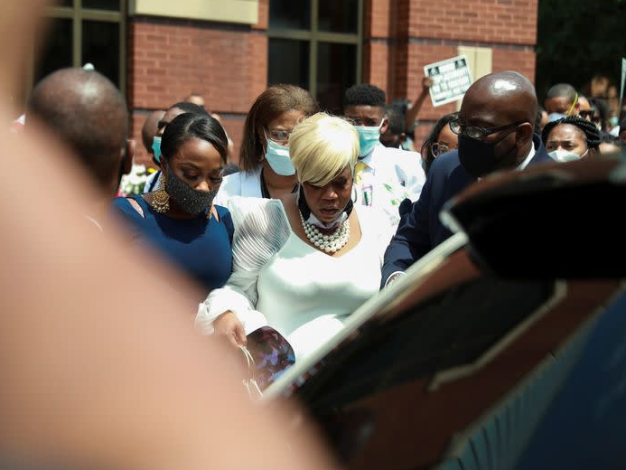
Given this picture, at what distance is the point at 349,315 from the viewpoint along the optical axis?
4.25 metres

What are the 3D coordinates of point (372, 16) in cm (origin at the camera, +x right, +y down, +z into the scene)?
(70, -255, 1151)

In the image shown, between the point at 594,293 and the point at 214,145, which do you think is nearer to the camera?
the point at 594,293

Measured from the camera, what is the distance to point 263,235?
429 centimetres

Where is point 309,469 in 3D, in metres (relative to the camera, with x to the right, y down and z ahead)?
(0.00, 0.26, 1.09)

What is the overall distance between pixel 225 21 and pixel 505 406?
942cm

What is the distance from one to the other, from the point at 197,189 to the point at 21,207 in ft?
12.0

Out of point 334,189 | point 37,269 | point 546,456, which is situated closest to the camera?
point 37,269

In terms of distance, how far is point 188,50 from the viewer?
10.2 metres

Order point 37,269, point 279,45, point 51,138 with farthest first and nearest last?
point 279,45
point 51,138
point 37,269

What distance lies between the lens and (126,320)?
89 cm

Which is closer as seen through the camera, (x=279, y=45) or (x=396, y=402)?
(x=396, y=402)

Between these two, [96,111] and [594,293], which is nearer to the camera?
[594,293]

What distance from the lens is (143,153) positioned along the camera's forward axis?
32.7 ft

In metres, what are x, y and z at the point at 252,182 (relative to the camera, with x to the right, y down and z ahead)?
(-0.33, -0.29, 5.43)

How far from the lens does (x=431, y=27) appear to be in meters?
11.5

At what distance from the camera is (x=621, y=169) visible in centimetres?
116

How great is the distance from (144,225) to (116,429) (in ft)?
11.8

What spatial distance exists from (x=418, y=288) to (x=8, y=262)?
1.02 m

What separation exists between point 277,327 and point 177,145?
104 centimetres

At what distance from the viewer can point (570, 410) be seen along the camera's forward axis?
1319 millimetres

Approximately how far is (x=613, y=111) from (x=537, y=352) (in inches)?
753

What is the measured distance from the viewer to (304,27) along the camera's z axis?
11.6 metres
